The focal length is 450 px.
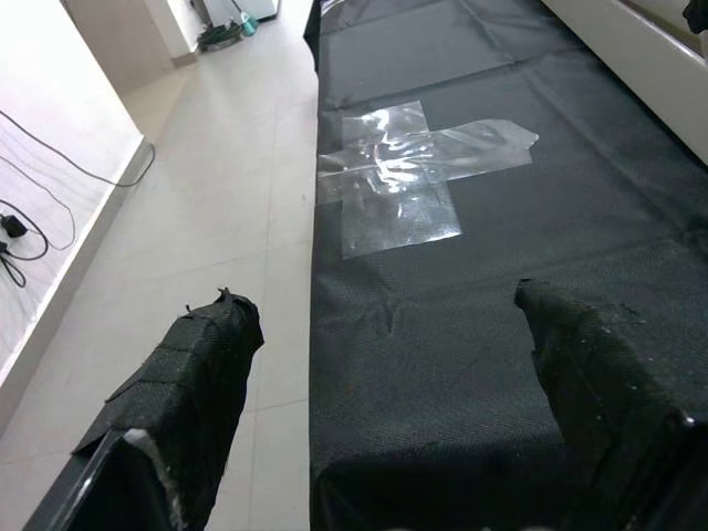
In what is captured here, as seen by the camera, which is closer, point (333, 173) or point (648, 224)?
point (648, 224)

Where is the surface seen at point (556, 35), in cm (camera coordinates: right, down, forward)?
(14.8, -17.0, 33.4)

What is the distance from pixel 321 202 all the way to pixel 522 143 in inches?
4.57

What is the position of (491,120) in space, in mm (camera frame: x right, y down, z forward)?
(81, -88, 273)

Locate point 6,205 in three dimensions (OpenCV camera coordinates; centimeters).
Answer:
(-98.5, -16.5, 125.4)

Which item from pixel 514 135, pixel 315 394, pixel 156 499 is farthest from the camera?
pixel 514 135

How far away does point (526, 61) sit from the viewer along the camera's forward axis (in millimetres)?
315

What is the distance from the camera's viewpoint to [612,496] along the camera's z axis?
68 millimetres

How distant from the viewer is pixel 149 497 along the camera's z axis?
6.1 centimetres

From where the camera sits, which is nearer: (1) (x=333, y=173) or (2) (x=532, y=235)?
(2) (x=532, y=235)

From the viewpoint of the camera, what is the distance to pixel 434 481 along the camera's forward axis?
0.450ft

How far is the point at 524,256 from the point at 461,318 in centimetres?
4.2

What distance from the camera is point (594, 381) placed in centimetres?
7.2

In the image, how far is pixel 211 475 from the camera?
0.076 meters

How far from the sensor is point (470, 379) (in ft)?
0.501

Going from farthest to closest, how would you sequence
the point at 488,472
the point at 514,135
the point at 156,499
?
the point at 514,135, the point at 488,472, the point at 156,499

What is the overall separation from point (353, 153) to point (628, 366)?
0.782ft

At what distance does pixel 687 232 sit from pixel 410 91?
210 mm

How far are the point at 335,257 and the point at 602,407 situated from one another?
0.156 m

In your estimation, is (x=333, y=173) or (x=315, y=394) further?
(x=333, y=173)

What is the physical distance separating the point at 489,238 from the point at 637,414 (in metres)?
0.145

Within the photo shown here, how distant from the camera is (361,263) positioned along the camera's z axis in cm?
20.8

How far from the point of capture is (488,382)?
0.494ft
